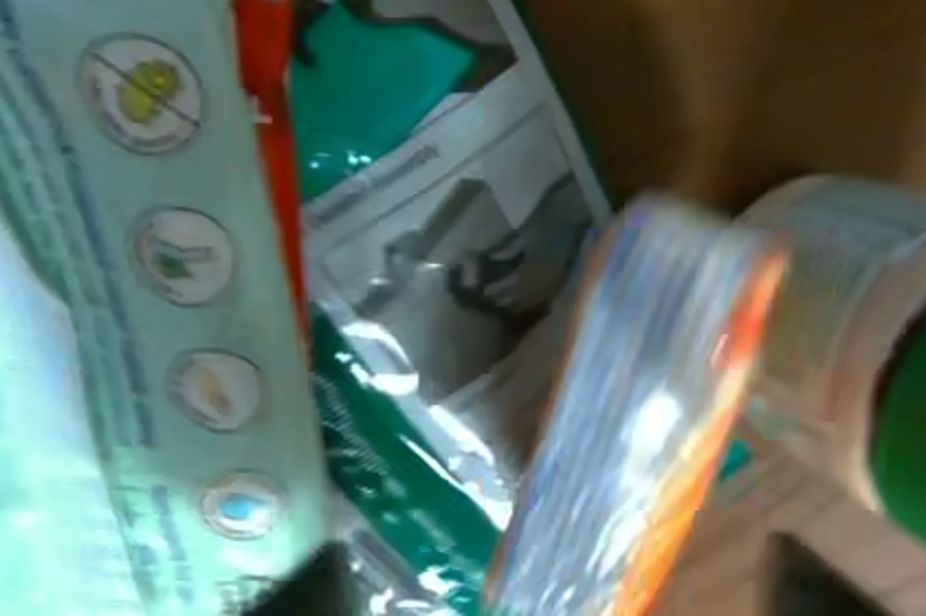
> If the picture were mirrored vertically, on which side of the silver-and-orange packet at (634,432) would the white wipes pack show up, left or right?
left
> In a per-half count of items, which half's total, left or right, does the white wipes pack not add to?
right
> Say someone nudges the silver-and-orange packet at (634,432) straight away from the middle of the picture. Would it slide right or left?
right
